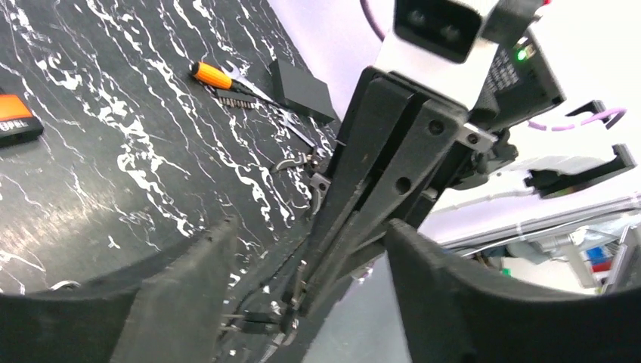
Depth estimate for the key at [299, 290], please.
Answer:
Around 16 cm
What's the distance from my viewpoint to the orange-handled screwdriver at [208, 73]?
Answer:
Around 51 cm
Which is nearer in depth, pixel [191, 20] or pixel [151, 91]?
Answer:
Pixel [151, 91]
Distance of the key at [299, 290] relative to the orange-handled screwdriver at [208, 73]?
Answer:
Around 45 cm
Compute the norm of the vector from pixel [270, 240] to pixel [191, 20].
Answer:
Around 40 cm
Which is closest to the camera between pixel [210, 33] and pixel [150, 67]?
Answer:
Pixel [150, 67]
